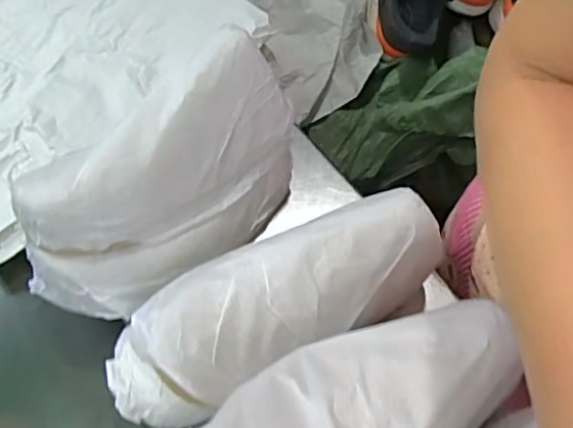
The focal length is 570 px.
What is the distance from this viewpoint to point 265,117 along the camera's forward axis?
0.452 metres

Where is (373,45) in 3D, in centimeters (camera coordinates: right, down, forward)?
(14.3, -27.8, 95.2)

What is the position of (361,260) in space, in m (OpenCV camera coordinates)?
(0.051, 0.032, 0.390)

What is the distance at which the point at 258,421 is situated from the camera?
30.0 cm

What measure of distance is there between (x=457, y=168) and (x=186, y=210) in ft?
1.883

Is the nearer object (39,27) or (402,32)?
(39,27)

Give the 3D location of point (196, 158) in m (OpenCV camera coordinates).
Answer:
(-0.067, -0.041, 0.425)

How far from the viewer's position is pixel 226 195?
456 millimetres

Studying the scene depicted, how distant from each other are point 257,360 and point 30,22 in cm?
47.6

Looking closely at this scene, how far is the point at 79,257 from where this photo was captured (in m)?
0.408

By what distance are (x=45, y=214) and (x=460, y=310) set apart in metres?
0.278

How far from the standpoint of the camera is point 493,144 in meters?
0.246

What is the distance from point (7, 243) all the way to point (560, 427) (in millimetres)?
464

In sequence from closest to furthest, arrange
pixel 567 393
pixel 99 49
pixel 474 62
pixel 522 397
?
pixel 567 393 < pixel 522 397 < pixel 99 49 < pixel 474 62

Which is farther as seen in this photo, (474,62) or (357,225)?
(474,62)

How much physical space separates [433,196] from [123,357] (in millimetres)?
627

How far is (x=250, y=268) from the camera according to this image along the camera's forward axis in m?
0.395

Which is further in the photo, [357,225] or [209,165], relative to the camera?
[209,165]

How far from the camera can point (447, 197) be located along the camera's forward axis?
0.908m

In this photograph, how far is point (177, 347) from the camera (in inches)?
14.56

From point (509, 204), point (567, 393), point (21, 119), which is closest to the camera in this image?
point (567, 393)

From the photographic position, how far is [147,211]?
416 millimetres

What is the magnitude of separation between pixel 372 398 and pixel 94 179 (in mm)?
233
